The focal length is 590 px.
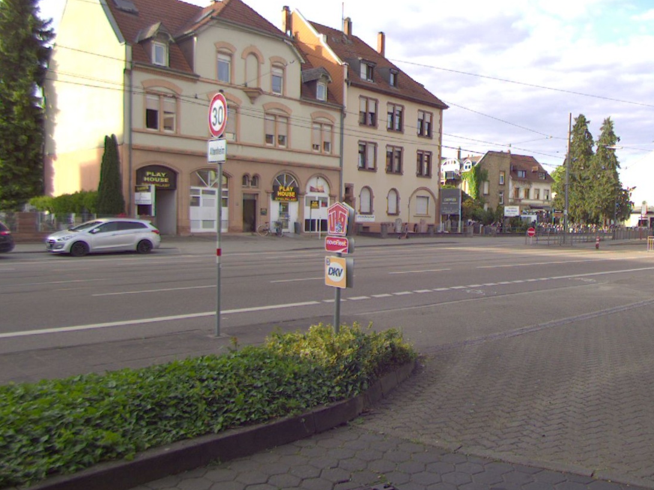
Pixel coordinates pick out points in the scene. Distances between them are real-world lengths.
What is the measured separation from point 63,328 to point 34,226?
21.5 m

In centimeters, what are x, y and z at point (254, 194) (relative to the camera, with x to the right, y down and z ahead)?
(-465, -322, 4049)

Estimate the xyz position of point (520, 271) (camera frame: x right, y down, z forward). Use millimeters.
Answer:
(6347, 838, 18690)

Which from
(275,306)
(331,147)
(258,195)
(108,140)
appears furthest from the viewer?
(331,147)

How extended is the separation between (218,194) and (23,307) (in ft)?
93.0

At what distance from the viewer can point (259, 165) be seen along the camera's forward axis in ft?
132

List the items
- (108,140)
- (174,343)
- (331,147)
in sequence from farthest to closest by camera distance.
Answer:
(331,147)
(108,140)
(174,343)

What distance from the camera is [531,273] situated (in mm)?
18163

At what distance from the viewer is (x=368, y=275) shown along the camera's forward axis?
16.7 metres

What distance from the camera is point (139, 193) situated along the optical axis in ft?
111

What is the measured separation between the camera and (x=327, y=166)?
4429 centimetres

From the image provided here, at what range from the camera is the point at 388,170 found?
1917 inches

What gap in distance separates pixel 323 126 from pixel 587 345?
38.0 m

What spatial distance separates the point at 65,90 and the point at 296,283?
1237 inches

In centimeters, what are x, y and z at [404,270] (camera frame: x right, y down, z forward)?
(242, 75, 1818)

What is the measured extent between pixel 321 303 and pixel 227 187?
92.2ft

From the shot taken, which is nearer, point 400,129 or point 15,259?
point 15,259

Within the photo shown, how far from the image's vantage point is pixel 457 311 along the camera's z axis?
10861 millimetres

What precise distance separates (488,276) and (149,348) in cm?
1156

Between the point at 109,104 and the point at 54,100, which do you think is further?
the point at 54,100

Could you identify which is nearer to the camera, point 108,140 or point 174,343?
point 174,343

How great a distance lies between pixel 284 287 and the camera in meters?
14.3

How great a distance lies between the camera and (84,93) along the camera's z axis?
37.8 metres
